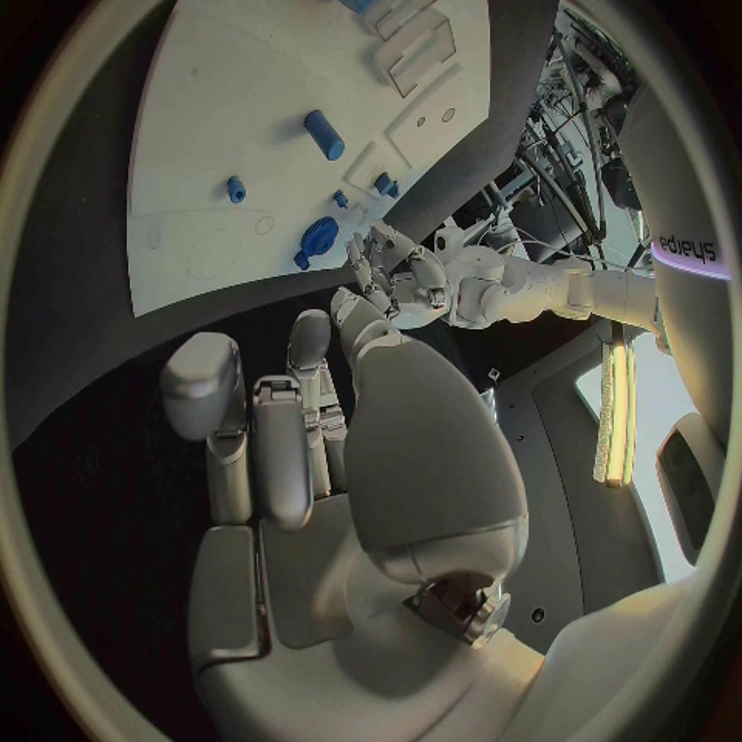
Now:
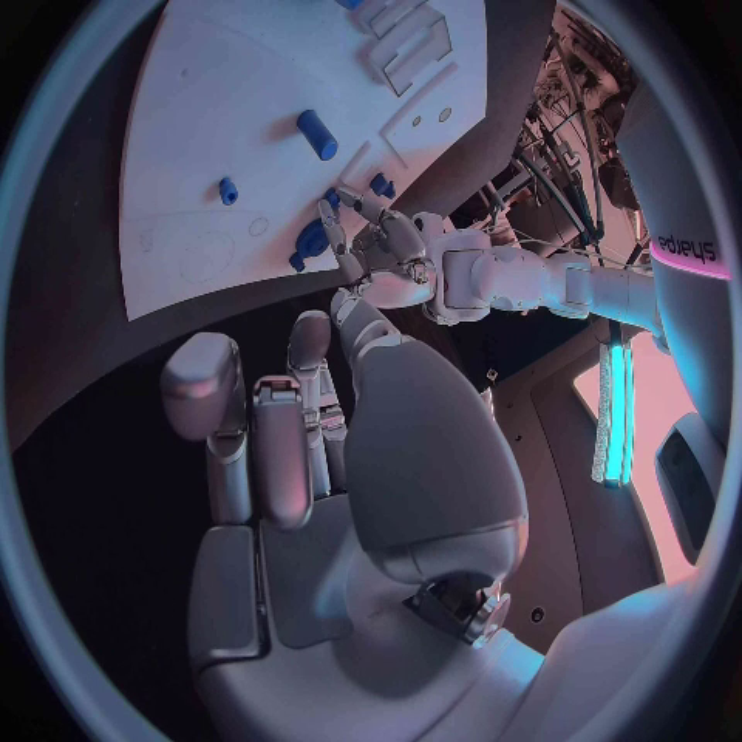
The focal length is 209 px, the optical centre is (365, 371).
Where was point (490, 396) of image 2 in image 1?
[492, 397]
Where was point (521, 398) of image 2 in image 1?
[523, 397]
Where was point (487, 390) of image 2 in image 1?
[489, 390]
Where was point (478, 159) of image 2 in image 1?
[481, 159]
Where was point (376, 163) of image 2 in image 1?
[381, 162]
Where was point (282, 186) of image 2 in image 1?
[288, 185]
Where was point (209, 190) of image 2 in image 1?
[217, 189]
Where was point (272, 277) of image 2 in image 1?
[276, 275]
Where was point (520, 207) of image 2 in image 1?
[523, 207]
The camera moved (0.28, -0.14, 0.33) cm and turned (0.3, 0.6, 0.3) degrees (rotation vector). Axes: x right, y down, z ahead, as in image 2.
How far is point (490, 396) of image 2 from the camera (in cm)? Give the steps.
Same point in image 1: (492, 397)
Lens distortion: too large to triangulate
Depth ≈ 289.9 cm
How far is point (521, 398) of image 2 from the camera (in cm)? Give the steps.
Same point in image 1: (523, 397)
Lens distortion: too large to triangulate
Depth ≈ 240.5 cm
